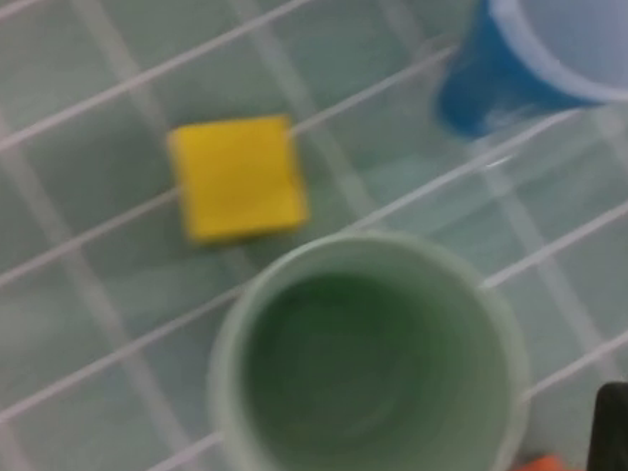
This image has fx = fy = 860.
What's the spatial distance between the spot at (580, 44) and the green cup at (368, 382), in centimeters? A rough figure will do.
14 cm

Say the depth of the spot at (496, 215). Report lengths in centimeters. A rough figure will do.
32 cm

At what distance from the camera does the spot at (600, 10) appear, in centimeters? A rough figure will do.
23 cm

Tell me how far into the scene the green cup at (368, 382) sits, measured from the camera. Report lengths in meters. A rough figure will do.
0.31 m

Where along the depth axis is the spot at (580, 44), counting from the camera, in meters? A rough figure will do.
0.24 m

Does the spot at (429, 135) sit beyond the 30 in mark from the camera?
no

